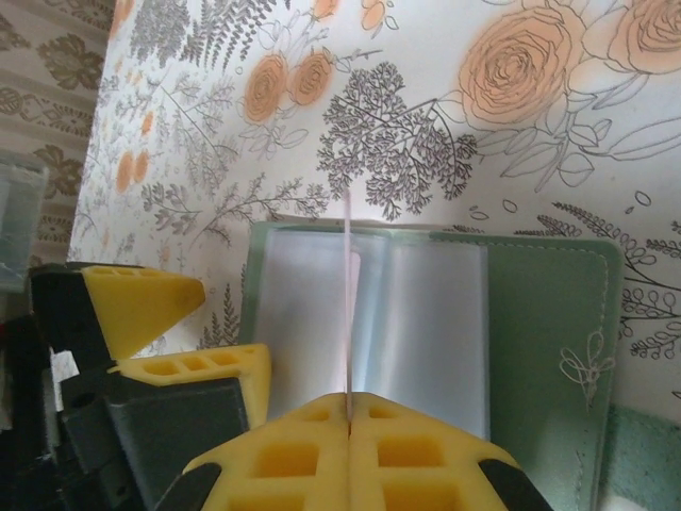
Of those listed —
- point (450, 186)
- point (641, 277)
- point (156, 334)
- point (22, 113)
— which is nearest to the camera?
point (641, 277)

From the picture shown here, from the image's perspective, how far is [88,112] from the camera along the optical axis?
0.541 meters

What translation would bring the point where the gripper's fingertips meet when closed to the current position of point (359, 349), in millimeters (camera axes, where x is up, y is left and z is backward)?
(0, -5, -65)

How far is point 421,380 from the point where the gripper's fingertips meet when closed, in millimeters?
49

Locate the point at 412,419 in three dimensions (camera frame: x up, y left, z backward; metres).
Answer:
(-0.030, -0.013, -0.076)

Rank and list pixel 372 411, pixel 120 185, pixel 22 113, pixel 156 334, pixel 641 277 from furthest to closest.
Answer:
pixel 22 113 > pixel 120 185 > pixel 156 334 > pixel 641 277 > pixel 372 411

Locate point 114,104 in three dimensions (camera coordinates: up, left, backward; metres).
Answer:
(0.158, 0.241, -0.432)

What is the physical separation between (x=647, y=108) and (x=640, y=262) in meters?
0.041

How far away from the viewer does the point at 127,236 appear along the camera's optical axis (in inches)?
14.02

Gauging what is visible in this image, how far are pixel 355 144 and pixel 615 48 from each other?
97 millimetres

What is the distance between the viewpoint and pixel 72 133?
533mm

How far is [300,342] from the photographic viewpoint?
0.181 metres

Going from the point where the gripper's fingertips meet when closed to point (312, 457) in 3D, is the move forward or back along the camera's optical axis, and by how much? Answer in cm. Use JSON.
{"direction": "back", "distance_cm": 2.2}

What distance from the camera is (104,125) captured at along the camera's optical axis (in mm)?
448

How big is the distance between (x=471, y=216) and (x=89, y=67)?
59.1 centimetres

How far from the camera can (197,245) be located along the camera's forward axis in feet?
0.877

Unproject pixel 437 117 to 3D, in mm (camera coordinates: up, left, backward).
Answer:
(51, -35, -152)

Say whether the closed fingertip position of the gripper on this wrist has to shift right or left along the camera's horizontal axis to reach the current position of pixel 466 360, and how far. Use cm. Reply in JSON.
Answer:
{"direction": "right", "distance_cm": 3.6}

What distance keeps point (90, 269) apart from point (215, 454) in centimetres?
18.5

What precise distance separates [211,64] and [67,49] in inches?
14.29

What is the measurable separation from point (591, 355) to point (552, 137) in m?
0.063

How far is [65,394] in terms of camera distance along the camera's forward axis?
11.5cm

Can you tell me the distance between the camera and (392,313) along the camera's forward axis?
14.9cm

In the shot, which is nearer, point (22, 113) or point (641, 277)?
point (641, 277)

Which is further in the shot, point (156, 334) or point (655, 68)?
point (156, 334)

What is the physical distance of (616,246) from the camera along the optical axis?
0.108m
